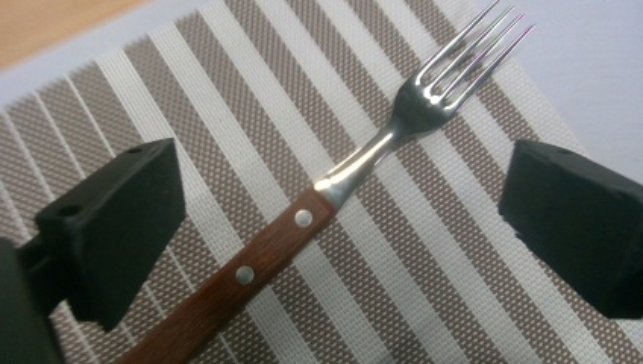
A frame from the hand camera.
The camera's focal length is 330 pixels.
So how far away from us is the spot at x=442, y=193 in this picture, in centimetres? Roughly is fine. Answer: The spot at x=442, y=193 sits about 13 centimeters away.
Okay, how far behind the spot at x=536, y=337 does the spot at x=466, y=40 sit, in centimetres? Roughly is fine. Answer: 2 centimeters.
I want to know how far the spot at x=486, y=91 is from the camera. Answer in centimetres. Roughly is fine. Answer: Roughly 14 centimeters.
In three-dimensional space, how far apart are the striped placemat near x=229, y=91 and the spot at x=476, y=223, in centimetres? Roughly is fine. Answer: They're about 11 centimeters apart.
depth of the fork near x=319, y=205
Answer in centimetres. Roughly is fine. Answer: Close to 12 centimeters.
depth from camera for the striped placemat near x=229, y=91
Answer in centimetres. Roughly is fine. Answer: I'd say 13 centimeters.
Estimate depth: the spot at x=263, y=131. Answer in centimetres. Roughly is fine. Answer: The spot at x=263, y=131 sits about 13 centimeters away.
